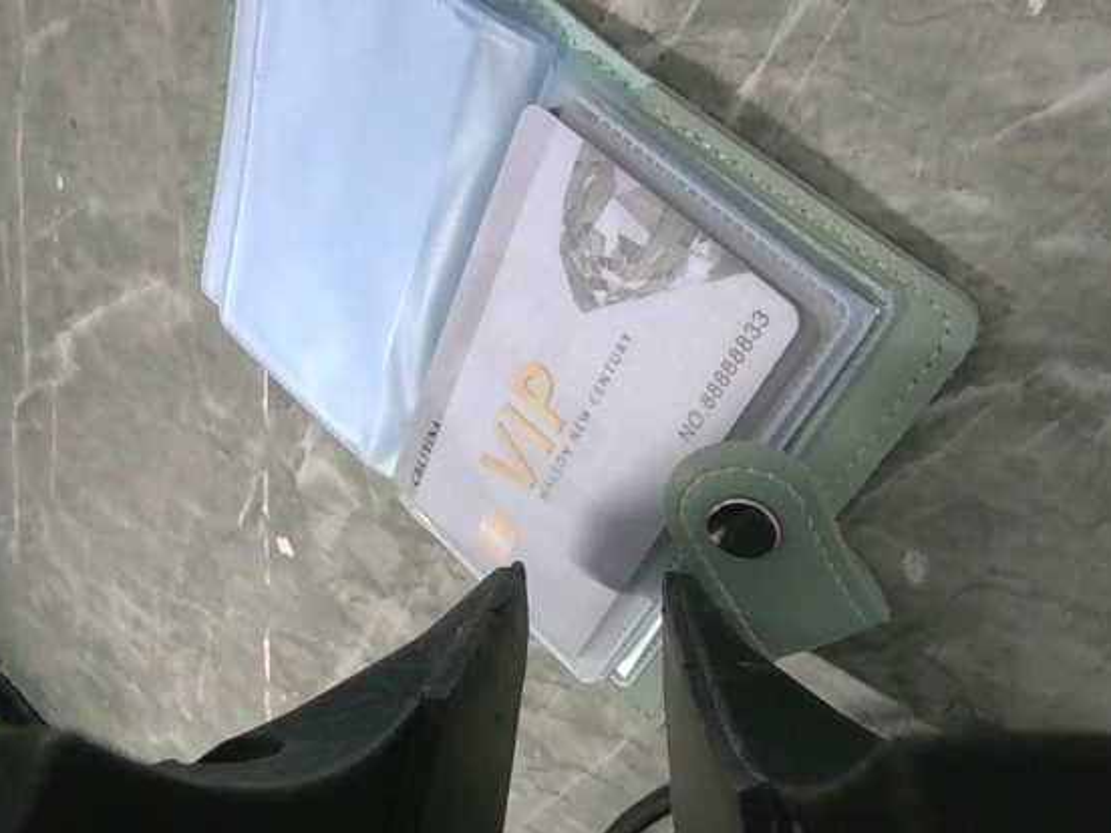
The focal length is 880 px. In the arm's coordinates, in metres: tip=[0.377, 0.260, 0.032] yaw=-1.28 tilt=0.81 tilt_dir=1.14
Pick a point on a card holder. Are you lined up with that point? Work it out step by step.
Card holder: at (379, 89)
Spot straight below the gripper: (612, 575)
Gap right in the image ≈ -0.050 m
Gap up in the image ≈ 0.080 m
Image right, in the arm's axes = (cos(yaw), sin(yaw)) = (cos(-1.28), sin(-1.28)) = (0.287, -0.958)
Image up, in the arm's axes = (-sin(yaw), cos(yaw)) = (0.958, 0.287)
Move = gap right * image right + gap up * image up = -0.050 * (0.287, -0.958) + 0.080 * (0.958, 0.287) = (0.062, 0.071) m
Goal = tip + move = (0.377, 0.260) + (0.062, 0.071) = (0.439, 0.331) m
Distance to move = sqrt(0.062^2 + 0.071^2) = 0.094 m
Lined up (within 0.02 m)? 0.094 >= 0.02, so no
